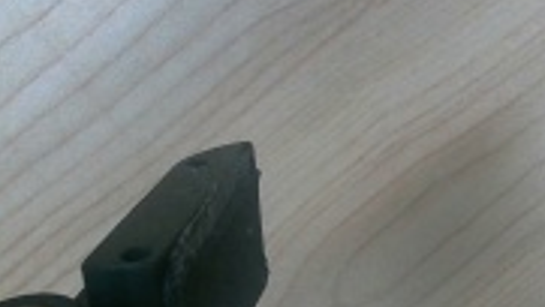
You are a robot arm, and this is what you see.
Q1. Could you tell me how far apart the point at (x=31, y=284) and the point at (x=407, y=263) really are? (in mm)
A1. About 88 millimeters.

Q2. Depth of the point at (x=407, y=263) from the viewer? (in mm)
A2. About 145 millimeters.

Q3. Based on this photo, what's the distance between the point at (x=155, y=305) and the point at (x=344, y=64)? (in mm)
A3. About 84 millimeters.

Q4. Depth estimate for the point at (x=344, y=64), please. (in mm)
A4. About 146 millimeters.

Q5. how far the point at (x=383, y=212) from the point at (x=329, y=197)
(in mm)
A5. About 13 millimeters.

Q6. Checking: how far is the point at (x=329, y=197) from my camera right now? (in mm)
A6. About 148 millimeters.

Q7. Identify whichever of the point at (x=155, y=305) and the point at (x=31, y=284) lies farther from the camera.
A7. The point at (x=31, y=284).

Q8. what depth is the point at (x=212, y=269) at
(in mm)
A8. About 88 millimeters.

